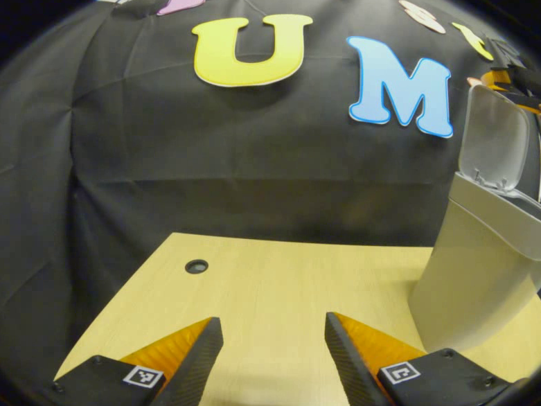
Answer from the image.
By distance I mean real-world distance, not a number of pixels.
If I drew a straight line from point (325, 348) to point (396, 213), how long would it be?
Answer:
508mm
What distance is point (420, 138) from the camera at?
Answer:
525mm
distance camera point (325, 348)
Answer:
276mm
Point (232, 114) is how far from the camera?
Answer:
540mm
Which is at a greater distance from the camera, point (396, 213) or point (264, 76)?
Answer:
Point (396, 213)
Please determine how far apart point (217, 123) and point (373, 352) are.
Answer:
605mm
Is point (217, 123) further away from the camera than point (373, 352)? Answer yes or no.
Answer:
Yes
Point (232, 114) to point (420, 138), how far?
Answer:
544mm
